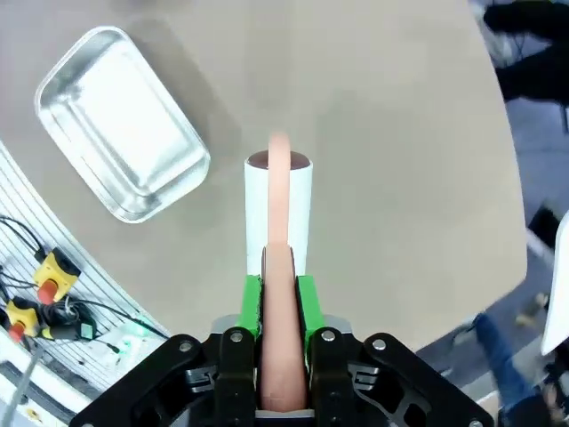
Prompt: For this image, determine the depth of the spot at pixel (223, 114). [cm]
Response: Somewhere near 32.9 cm.

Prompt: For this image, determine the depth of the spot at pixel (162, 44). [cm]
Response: Somewhere near 28.7 cm.

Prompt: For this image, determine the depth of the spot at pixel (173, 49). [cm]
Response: Somewhere near 29.1 cm.

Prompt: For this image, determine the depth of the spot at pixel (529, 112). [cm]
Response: Somewhere near 115.3 cm.

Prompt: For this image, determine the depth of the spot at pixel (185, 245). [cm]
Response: Somewhere near 39.7 cm.

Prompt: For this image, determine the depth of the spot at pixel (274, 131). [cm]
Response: Somewhere near 34.3 cm.

